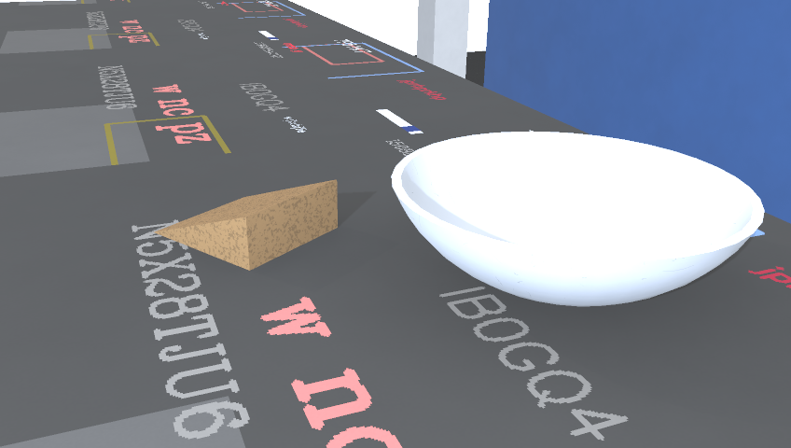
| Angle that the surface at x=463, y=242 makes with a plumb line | 26 degrees |
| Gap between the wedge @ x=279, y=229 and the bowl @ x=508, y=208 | 0.027 metres |
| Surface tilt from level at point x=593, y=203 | 41 degrees |
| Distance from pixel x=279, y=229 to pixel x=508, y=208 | 0.084 metres |
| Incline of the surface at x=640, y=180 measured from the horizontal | 56 degrees |
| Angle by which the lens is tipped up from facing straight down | 67 degrees |
